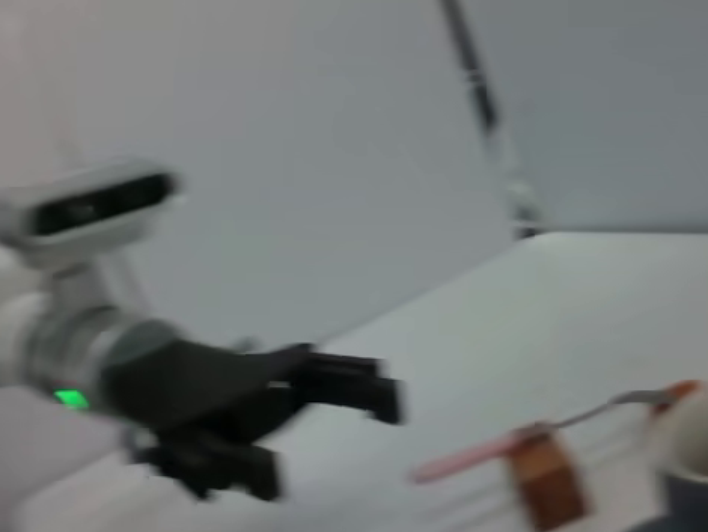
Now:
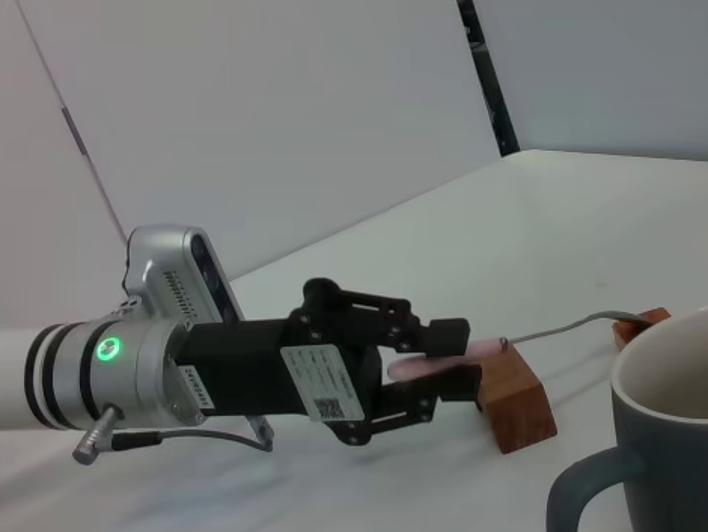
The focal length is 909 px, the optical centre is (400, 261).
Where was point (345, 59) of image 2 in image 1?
[369, 152]
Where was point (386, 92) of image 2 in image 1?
[409, 182]
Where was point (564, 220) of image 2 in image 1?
[588, 301]
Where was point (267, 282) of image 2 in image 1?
hidden
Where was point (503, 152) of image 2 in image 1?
[524, 234]
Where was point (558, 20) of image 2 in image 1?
[572, 108]
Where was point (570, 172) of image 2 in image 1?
[592, 254]
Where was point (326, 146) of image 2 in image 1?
[352, 236]
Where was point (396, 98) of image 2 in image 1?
[419, 188]
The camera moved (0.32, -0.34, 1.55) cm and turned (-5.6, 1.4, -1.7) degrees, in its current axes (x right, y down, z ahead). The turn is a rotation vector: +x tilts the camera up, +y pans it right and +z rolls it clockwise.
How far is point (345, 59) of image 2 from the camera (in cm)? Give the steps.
Same point in image 1: (369, 152)
Lens distortion: small
Without the rotation = (369, 152) rotated by (5.6, -1.4, 1.7) degrees = (351, 59)
Parallax in x = 351 - 345 = 6 px, too small to triangulate
Depth by eye ≈ 91.2 cm
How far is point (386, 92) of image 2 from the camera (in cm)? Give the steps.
Same point in image 1: (409, 182)
Lens distortion: small
Without the rotation = (409, 182) rotated by (5.6, -1.4, 1.7) degrees = (390, 91)
Parallax in x = 390 - 386 = 4 px, too small to triangulate
Depth by eye ≈ 93.5 cm
